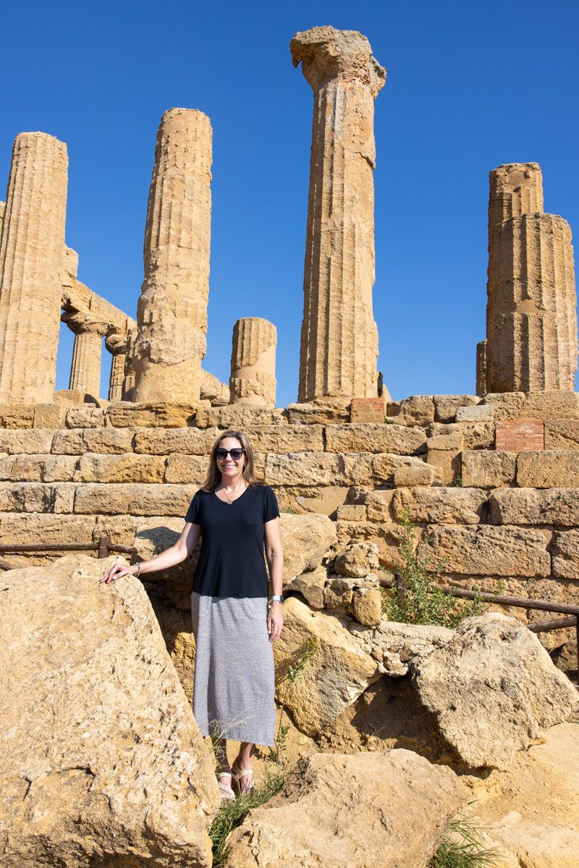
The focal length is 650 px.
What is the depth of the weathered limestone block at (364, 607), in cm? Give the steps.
Opposite edges: (366, 587), (366, 626)
Physical span ~ 24.8 cm
Apparent span = 626 - 587 = 39 px
Depth = focal length * physical span / apparent span = 650 * 24.8 / 39 = 413.3 cm
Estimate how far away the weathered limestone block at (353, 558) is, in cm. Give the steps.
Opposite edges: (334, 562), (378, 562)
Physical span ~ 31.8 cm
Apparent span = 378 - 334 = 44 px
Depth = focal length * physical span / apparent span = 650 * 31.8 / 44 = 469.8 cm
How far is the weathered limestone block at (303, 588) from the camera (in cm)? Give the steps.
Opposite edges: (319, 565), (319, 610)
Physical span ~ 29.3 cm
Apparent span = 610 - 565 = 45 px
Depth = focal length * physical span / apparent span = 650 * 29.3 / 45 = 423.2 cm
